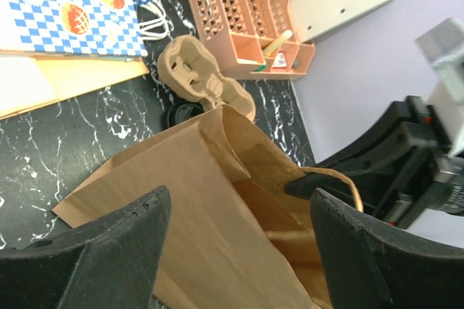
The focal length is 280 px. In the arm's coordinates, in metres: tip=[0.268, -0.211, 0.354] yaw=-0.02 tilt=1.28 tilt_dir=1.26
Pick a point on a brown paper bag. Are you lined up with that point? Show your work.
Brown paper bag: pixel (207, 162)
Where the gripper would land if lowered vertically: (74, 218)
Offset right in the image ≈ 0.025 m
Offset up in the image ≈ 0.032 m
Image right, in the arm's axes = (cos(yaw), sin(yaw)) = (cos(-0.02), sin(-0.02)) = (1.000, -0.020)
Image up, in the arm's axes = (-sin(yaw), cos(yaw)) = (0.020, 1.000)
Move = offset right * image right + offset up * image up = 0.025 * (1.000, -0.020) + 0.032 * (0.020, 1.000) = (0.026, 0.032) m
Goal = tip + move = (0.268, -0.211) + (0.026, 0.032) = (0.294, -0.179) m
Distance to move = sqrt(0.026^2 + 0.032^2) = 0.041 m
Lined up (within 0.02 m)? 0.041 >= 0.02, so no
